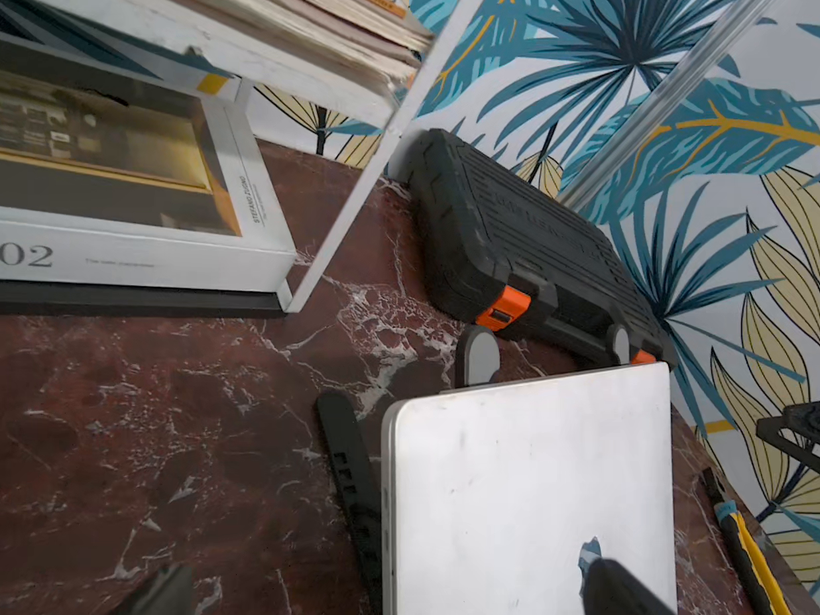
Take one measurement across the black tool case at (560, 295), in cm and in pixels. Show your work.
Physical size ≈ 36.1 cm
Edges: (418, 203), (660, 360)
Size in the image = √((660 - 418)² + (360 - 203)²) = 288 px
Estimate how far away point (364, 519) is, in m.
0.284
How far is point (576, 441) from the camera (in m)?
0.256
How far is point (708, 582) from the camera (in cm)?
46.2
